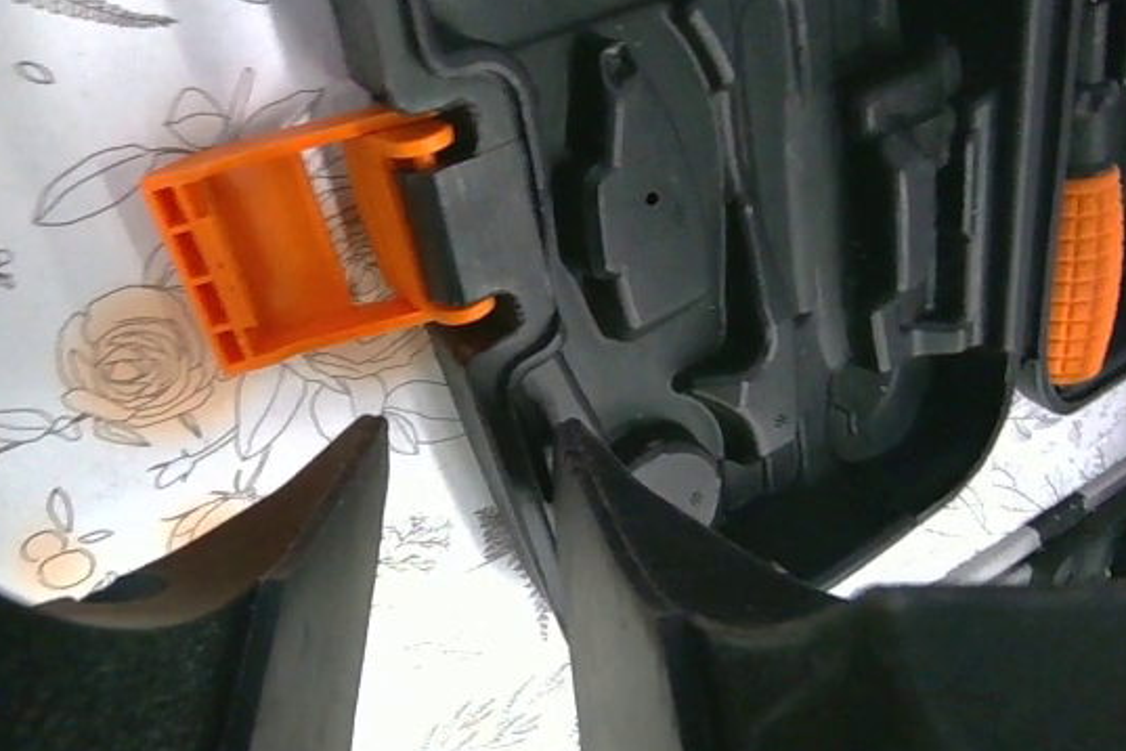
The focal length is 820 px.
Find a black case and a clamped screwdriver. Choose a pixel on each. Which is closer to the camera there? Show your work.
Black case: pixel (747, 61), depth ≈ 16.7 cm
Clamped screwdriver: pixel (1089, 271), depth ≈ 21.3 cm
Compare the depths: 16.7 < 21.3
Closer: black case
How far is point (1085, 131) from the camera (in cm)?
20.3
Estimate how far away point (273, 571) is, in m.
0.079
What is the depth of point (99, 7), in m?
0.120
